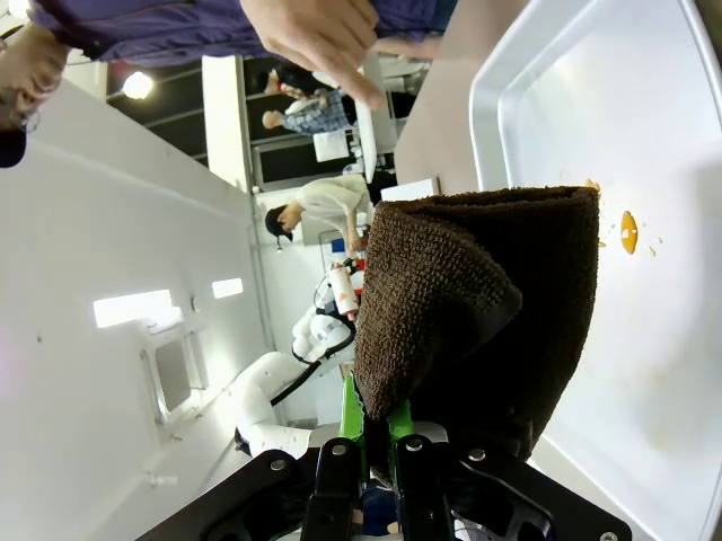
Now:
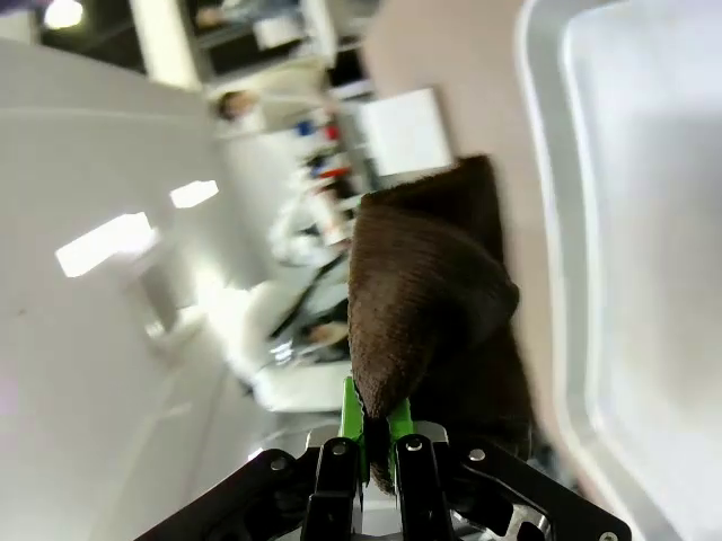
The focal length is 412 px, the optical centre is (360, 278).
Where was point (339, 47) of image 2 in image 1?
[377, 167]
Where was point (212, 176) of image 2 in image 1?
[242, 275]
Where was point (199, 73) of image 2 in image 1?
[250, 178]
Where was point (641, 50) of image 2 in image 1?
[530, 103]
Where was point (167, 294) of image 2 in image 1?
[181, 372]
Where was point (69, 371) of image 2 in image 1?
[71, 408]
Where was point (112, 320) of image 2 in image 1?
[122, 378]
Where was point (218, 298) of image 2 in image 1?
[227, 387]
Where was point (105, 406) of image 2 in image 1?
[97, 452]
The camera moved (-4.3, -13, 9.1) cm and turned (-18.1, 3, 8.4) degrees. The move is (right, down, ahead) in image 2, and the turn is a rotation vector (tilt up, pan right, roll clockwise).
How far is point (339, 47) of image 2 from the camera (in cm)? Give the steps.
Match in image 1: (377, 167)
Lens distortion: too large to triangulate
Estimated depth ≈ 162.0 cm
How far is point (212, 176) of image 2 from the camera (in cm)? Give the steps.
Match in image 1: (242, 275)
Lens distortion: too large to triangulate
Estimated depth ≈ 511.2 cm
